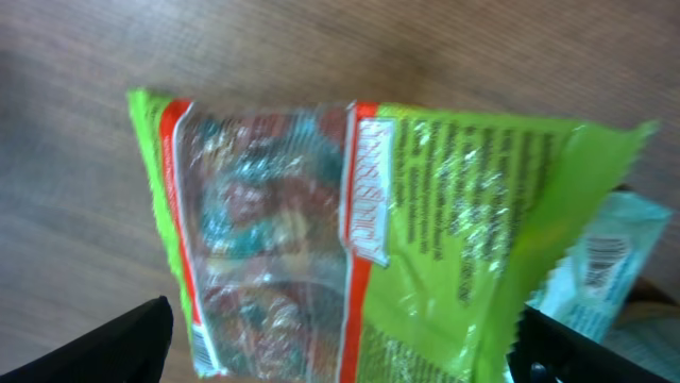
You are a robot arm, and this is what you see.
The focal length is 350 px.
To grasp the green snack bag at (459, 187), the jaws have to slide right.
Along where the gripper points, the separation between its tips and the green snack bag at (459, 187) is 1.7cm.
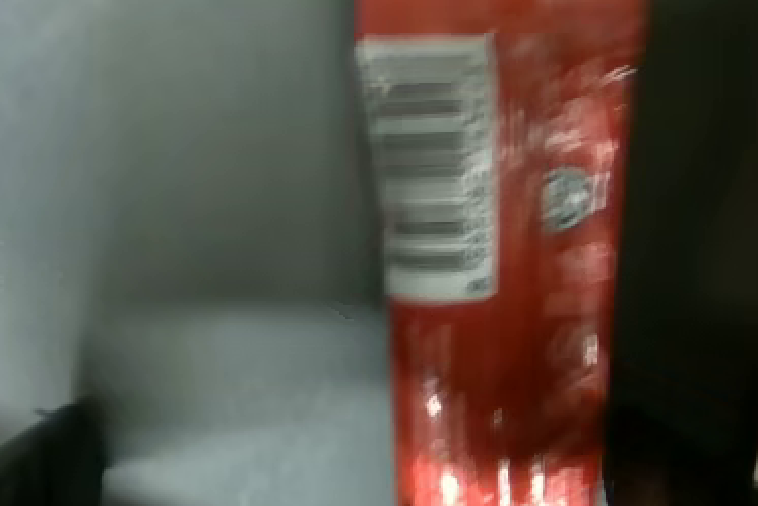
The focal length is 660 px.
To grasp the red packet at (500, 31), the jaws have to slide right.
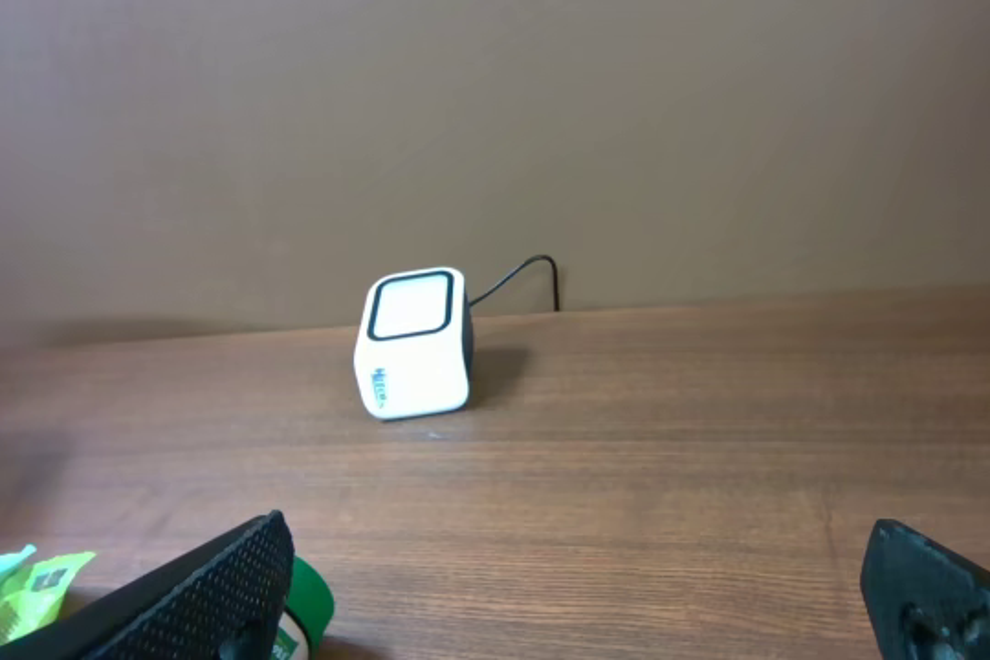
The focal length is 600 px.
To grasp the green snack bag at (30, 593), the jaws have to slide left.
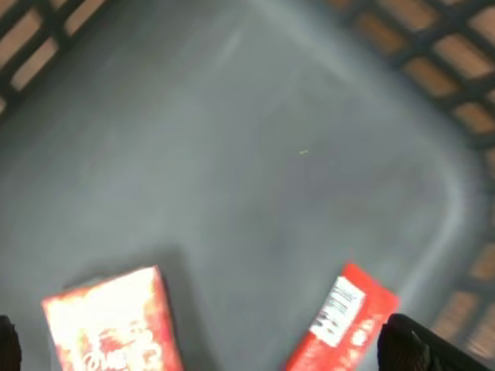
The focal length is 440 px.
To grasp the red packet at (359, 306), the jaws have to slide right.
